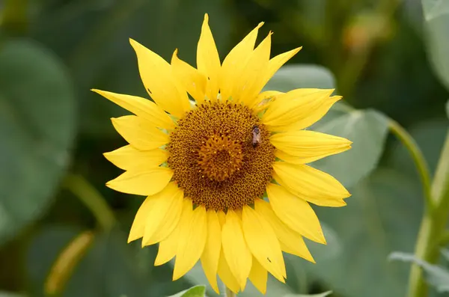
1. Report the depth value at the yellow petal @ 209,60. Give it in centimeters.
62.8 centimeters.
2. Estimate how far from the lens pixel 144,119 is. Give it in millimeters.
629 millimeters.
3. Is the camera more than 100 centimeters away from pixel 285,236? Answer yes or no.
No.
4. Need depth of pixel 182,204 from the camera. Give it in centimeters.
65.6 centimeters.
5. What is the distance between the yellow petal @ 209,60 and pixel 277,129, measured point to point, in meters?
0.070 meters.
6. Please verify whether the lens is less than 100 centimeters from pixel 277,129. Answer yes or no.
Yes.
